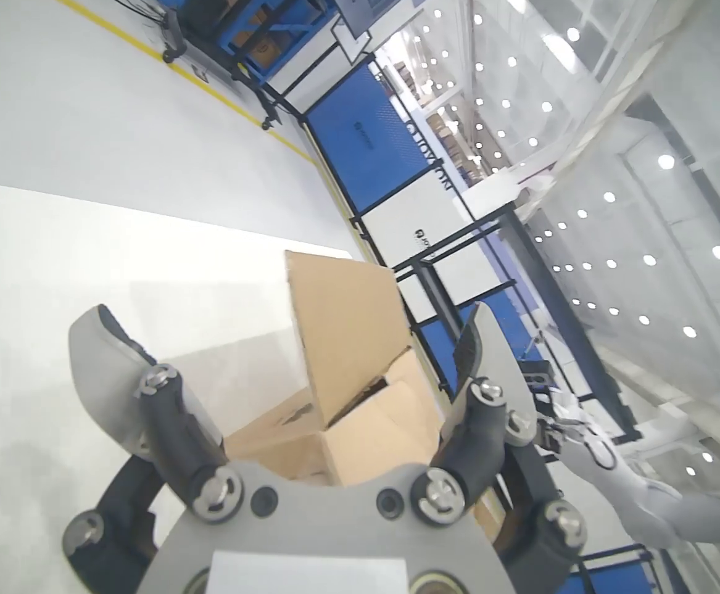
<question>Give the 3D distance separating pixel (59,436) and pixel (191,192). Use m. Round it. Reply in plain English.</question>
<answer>Somewhere around 1.5 meters.</answer>
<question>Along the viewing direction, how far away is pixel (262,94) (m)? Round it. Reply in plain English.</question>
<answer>The camera is 2.6 meters from pixel (262,94).</answer>
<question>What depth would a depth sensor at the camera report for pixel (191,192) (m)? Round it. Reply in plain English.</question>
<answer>Estimated at 1.4 meters.</answer>
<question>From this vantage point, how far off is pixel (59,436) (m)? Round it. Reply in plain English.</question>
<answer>It's 0.2 meters away.</answer>
